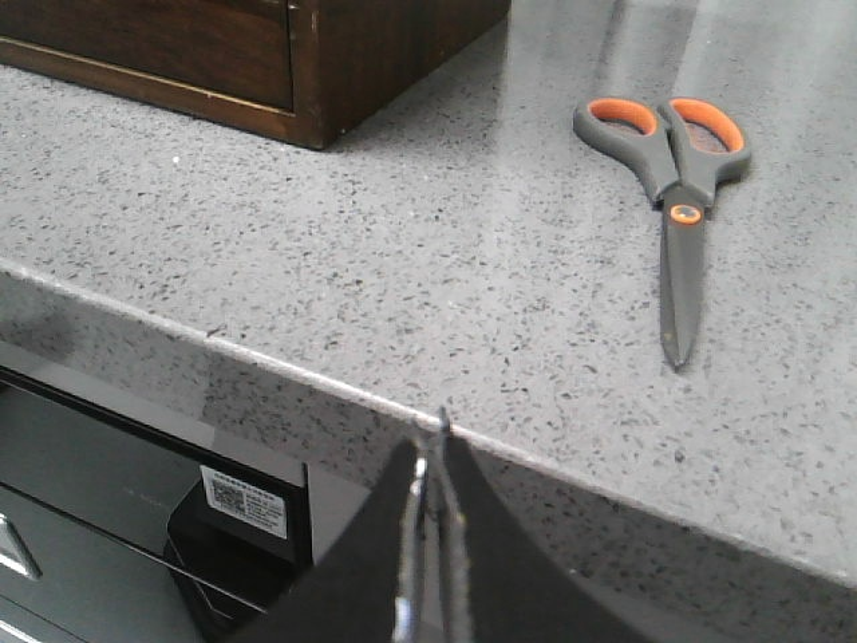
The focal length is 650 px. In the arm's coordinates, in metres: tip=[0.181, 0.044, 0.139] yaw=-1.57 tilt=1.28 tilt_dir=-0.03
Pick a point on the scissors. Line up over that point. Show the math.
Scissors: at (679, 201)
Going straight down, the gripper lands at: (426, 601)
Offset right in the image ≈ 0.106 m
Offset up in the image ≈ 0.164 m
Image right, in the arm's axes = (cos(yaw), sin(yaw)) = (cos(-1.57), sin(-1.57)) = (0.001, -1.000)
Image up, in the arm's axes = (-sin(yaw), cos(yaw)) = (1.000, 0.001)
Move = offset right · image right + offset up · image up = 0.106 · (0.001, -1.000) + 0.164 · (1.000, 0.001) = (0.164, -0.106) m
Goal = tip + move = (0.181, 0.044) + (0.164, -0.106) = (0.345, -0.062) m
Distance to move = √(0.164² + (-0.106)²) = 0.195 m
Lined up before the move (within 0.02 m)? 0.195 ≥ 0.02, so no
